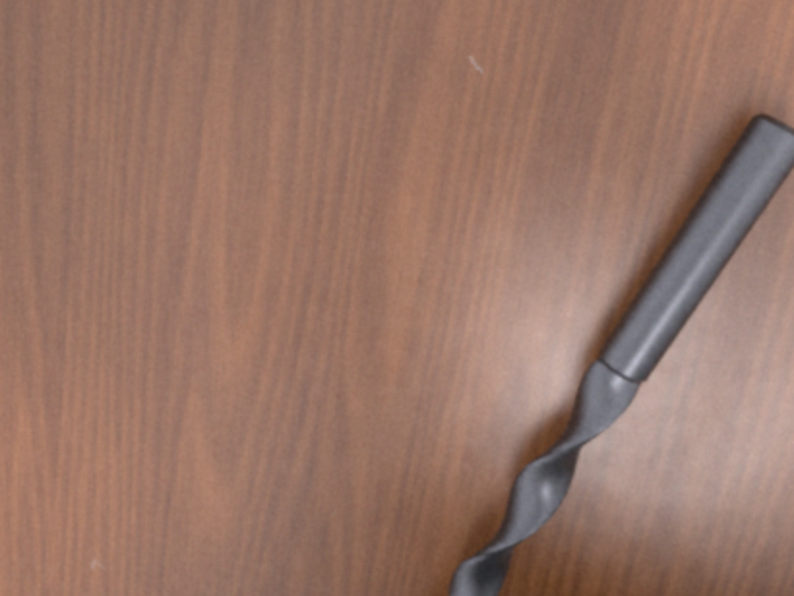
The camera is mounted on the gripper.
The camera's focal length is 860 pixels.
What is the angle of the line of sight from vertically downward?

17°

